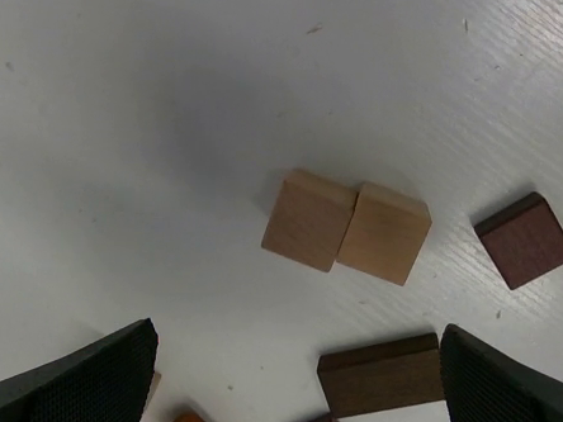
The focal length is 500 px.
The small dark red-brown cube at pixel 526,243 would fall on which page of a book spread, left or right, if the image is printed mirrored? -> left
Reading the photo as a north-up map, which of the small dark red-brown cube at pixel 526,243 or the dark brown block at pixel 391,374 would you reach first when walking in from its southern edge? -> the dark brown block
From the camera's view, is the claim 'the small dark red-brown cube at pixel 526,243 is not right of the tan block at pixel 391,222' mistaken? -> yes
